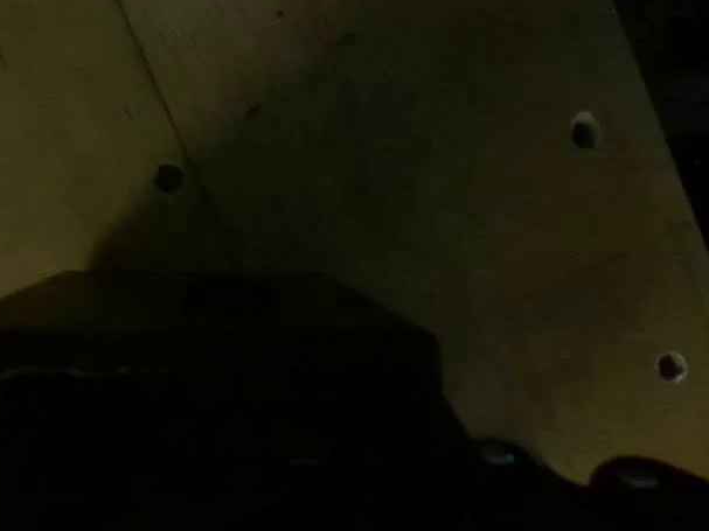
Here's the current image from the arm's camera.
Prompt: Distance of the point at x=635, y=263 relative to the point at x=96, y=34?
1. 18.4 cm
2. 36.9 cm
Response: 1.

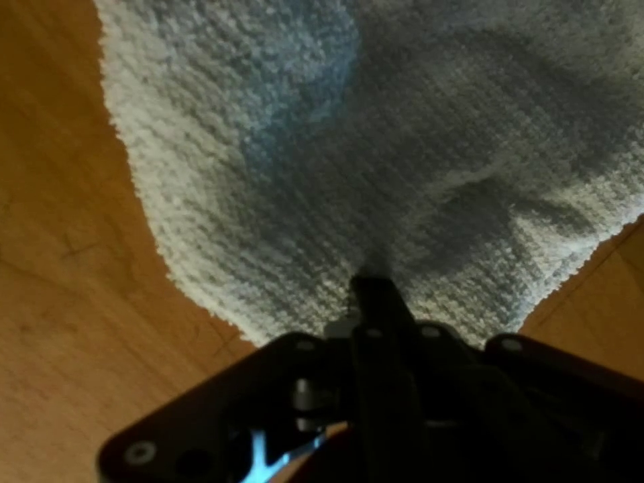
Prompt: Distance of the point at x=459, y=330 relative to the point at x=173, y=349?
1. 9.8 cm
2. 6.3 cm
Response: 1.

